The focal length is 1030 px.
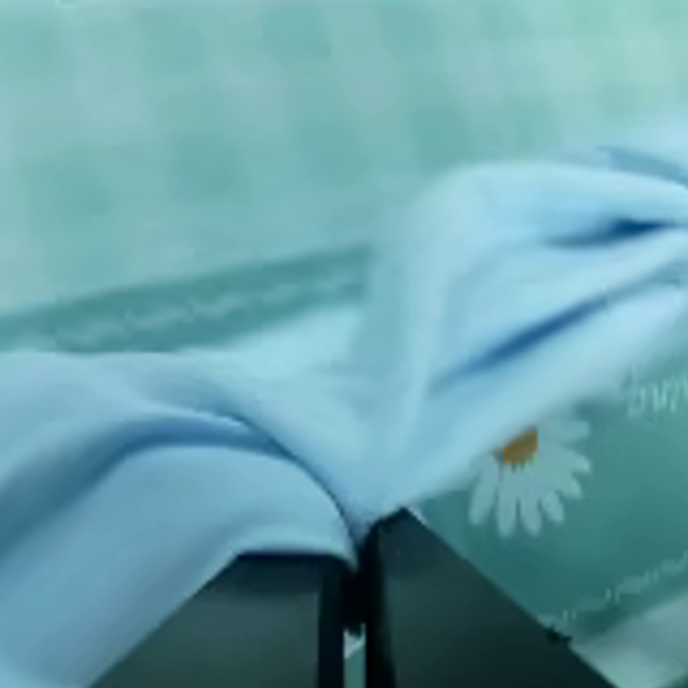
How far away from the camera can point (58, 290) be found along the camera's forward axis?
0.508m

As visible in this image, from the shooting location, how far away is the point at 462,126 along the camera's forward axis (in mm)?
645

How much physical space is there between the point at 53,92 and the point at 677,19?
463 millimetres

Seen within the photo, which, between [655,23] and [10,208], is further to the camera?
[655,23]

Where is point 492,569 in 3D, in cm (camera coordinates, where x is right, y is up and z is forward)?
(8.3, -12.7, 57.6)

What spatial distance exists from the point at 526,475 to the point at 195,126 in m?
0.273

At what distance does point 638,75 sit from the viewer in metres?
0.725

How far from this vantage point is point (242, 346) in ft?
1.782

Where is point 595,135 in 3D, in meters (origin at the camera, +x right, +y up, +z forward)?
(0.169, 0.140, 0.694)

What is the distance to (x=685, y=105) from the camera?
2.425 feet

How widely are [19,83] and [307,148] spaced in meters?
0.158

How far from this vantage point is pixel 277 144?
1.916 ft

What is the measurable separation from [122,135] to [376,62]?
0.559 ft

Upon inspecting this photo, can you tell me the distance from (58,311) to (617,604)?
1.190 ft

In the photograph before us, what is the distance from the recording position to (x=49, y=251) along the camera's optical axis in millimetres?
511

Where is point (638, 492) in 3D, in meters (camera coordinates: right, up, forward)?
(0.183, -0.093, 0.638)

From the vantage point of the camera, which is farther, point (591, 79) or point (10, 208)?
point (591, 79)

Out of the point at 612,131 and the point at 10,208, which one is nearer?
the point at 10,208

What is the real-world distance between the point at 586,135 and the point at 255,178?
0.808 feet

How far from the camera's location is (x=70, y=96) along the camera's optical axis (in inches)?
21.17

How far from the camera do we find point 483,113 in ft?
2.150
